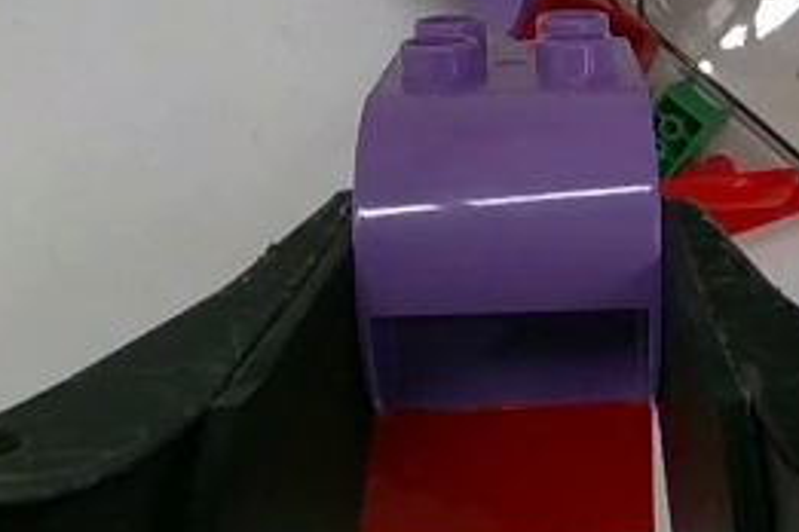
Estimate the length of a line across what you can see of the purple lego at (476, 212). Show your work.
Actual size: about 3.2 cm
Endpoints: (355, 218), (661, 204)
Size in the image = sqrt((661 - 355)^2 + (218 - 204)^2) = 306 px
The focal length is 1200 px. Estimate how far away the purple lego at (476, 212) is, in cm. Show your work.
Distance = focal length * actual size / size in the image = 1200 * 3.2 / 306 = 12.5 cm
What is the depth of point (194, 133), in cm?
36.8
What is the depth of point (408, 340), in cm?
13.5
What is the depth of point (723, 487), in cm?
7.7
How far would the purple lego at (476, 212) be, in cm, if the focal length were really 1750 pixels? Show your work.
Distance = focal length * actual size / size in the image = 1750 * 3.2 / 306 = 18.3 cm
